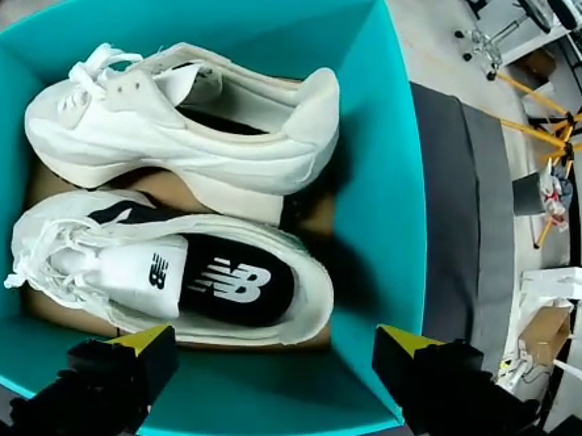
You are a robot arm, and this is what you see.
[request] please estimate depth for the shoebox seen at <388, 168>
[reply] Approx. 159 mm
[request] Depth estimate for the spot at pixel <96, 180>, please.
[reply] Approx. 190 mm
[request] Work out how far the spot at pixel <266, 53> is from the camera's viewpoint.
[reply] Approx. 230 mm
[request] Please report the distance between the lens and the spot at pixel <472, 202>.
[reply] Approx. 309 mm
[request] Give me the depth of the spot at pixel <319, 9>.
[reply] Approx. 172 mm
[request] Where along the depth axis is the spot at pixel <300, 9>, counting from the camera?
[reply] Approx. 173 mm
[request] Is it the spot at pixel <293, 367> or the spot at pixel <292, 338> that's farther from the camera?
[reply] The spot at pixel <293, 367>
